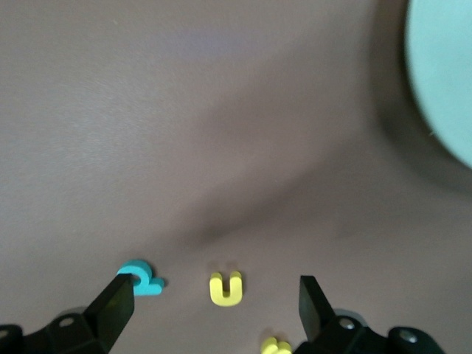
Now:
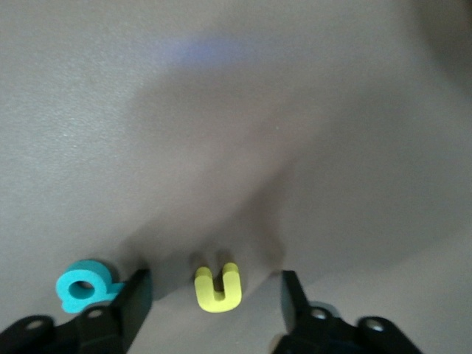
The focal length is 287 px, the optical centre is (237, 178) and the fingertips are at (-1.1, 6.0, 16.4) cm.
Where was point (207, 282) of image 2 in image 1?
[219, 283]
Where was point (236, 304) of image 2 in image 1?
[238, 301]
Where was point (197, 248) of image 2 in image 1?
[213, 258]
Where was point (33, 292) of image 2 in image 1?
[99, 279]
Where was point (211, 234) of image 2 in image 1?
[224, 249]
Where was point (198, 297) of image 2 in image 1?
[211, 294]
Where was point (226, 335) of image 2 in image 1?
[229, 324]
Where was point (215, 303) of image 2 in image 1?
[223, 299]
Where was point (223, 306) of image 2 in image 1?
[228, 302]
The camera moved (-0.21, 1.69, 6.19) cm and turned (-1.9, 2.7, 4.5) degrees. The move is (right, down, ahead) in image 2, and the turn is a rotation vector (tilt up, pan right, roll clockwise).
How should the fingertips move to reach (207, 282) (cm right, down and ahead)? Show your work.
Same point in image 1: (219, 283)
Lens distortion: small
Corrected for the turn = (219, 283) rotated by (1.9, -2.7, -4.5) degrees = (214, 274)
Parallax in y = 274 - 282 = -8 px, too small to triangulate
Depth by eye ≈ 14.5 cm
Right of the camera = (x - centre x) · depth / focal length = (207 - 237) · 14.5 / 287 = -1.5 cm
Down from the camera = (y - centre y) · depth / focal length = (282 - 178) · 14.5 / 287 = 5.3 cm
From the fingertips = (right, down, depth) - fingertips = (-1.5, 5.3, 14.5) - (-1.1, 6.0, 16.4) = (-0.4, -0.7, -1.9) cm
Would the fingertips close on that exact spot? yes
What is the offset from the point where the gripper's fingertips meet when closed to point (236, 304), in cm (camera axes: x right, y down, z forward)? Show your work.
Same point in image 1: (238, 301)
Lens distortion: small
Corrected for the turn = (238, 301) rotated by (1.9, -2.7, -4.5) degrees = (234, 290)
Parallax in y = 290 - 304 = -14 px
Pixels from centre = 290 - 178 = 112 px
Depth = (focal length · move down - pixels from centre · move ahead) / parallax = (287 · 1.69 - 112 · 6.19) / (-14) = (485.03 - 693.28) / (-14) = -208.25 / (-14) = 14.9 cm
Right of the camera = (x - centre x) · depth / focal length = (236 - 237) · 14.9 / 287 = -0.1 cm
Down from the camera = (y - centre y) · depth / focal length = (304 - 178) · 14.9 / 287 = 6.5 cm
From the fingertips = (right, down, depth) - fingertips = (-0.1, 6.5, 14.9) - (-1.1, 6.0, 16.4) = (1.0, 0.5, -1.5) cm
Would the fingertips close on that exact spot? yes
